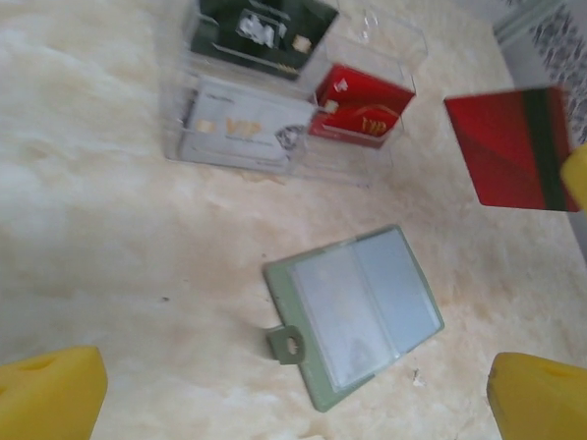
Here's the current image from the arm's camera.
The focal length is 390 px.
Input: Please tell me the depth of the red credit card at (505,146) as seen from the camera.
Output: Around 19.8 centimetres.
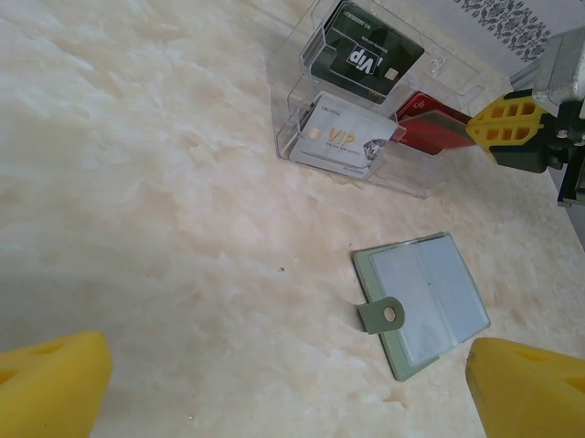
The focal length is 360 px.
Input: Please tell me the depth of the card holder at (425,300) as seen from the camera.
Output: Around 31.6 centimetres.
